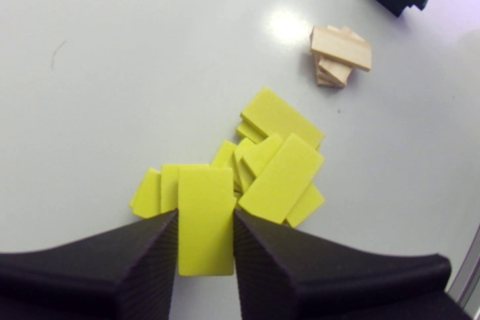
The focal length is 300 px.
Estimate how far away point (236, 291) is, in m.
0.143
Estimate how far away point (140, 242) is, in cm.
7.9
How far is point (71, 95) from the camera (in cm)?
17.1
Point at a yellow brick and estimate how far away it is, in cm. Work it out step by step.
Location: (206, 199)
Edge pixels: (206, 168), (206, 275)
Size in pixels = 275 − 168 = 107 px
True size ≈ 4.9 cm
Distance = focal length × true size / size in pixels = 300 × 4.9 / 107 = 13.7 cm
